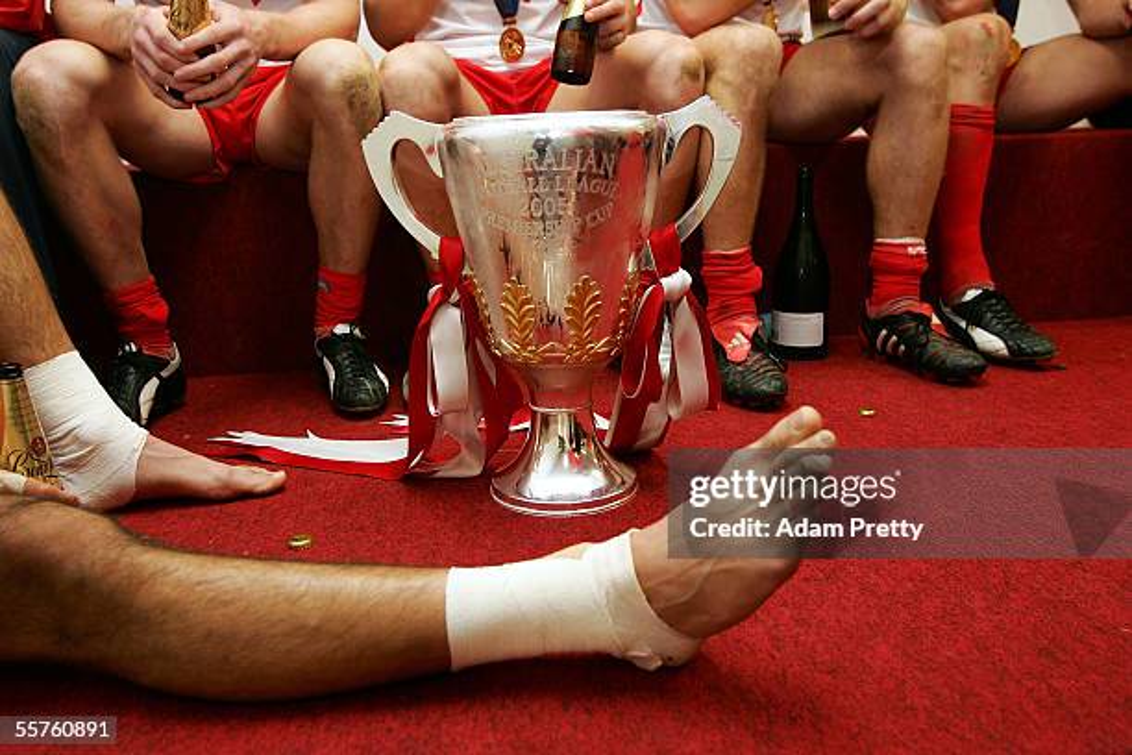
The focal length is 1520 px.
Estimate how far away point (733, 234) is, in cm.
226.9
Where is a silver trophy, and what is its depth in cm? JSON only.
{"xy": [555, 261], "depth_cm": 165.9}
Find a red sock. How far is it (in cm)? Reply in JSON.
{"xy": [964, 200], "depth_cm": 247.0}
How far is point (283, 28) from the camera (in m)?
2.22
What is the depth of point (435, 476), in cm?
187.2
